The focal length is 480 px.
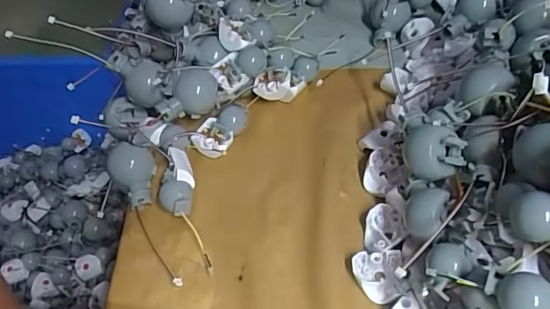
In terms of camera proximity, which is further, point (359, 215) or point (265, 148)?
point (265, 148)

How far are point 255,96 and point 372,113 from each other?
10.3 cm

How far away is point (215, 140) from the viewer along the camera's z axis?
1.294ft

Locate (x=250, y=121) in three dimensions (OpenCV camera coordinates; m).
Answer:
(-0.021, -0.029, 0.426)

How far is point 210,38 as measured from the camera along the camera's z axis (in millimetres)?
438

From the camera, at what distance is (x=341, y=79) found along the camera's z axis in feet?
1.503

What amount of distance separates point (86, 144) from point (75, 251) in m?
0.233

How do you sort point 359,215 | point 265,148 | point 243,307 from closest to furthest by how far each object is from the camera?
1. point 243,307
2. point 359,215
3. point 265,148

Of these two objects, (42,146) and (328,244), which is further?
(42,146)

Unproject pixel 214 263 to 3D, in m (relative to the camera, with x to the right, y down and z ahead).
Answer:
(-0.042, 0.076, 0.337)

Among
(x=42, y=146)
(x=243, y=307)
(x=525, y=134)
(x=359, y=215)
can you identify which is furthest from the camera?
(x=42, y=146)

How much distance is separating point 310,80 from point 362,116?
5.9cm

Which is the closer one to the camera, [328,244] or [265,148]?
[328,244]

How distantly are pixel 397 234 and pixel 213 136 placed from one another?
0.164 meters

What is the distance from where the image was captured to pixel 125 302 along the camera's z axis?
1.080ft

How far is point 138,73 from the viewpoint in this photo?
388 mm

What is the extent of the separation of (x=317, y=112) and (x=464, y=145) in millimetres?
145

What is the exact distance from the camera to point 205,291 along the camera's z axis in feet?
1.076

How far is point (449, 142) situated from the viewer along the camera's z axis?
0.308 metres

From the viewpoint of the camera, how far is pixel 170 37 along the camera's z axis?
0.416 metres

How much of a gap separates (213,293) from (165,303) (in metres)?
0.033

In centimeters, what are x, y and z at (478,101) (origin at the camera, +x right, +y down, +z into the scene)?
(13.5, -3.5, 32.0)

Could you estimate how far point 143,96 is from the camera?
1.295ft
